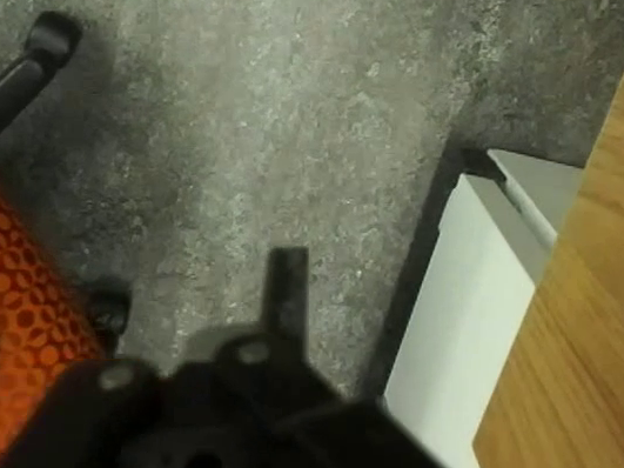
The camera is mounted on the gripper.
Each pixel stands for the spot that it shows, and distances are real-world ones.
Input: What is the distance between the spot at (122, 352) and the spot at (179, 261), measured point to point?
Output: 6.1 inches
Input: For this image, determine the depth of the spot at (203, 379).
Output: 4.9 inches
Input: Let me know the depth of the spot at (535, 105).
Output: 37.8 inches
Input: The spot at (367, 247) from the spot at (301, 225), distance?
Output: 3.2 inches
